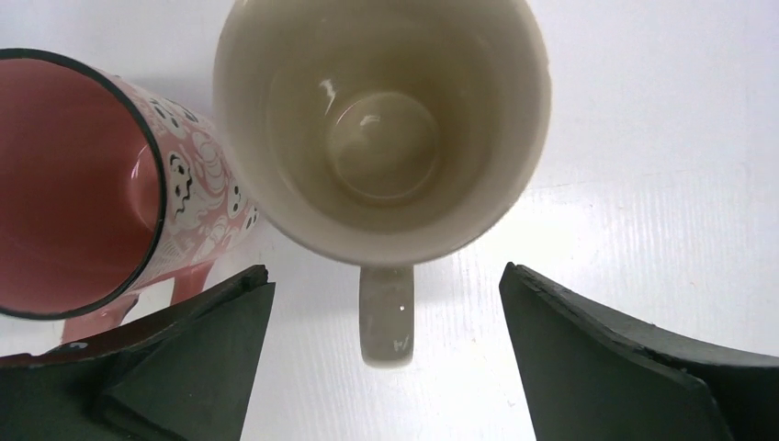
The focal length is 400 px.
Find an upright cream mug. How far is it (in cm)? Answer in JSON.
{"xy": [381, 128], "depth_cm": 23.7}
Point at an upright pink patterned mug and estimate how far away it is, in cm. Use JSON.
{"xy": [83, 184], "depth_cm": 19.3}
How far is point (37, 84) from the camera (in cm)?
14.3
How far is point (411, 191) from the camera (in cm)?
23.7
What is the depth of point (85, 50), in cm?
24.5
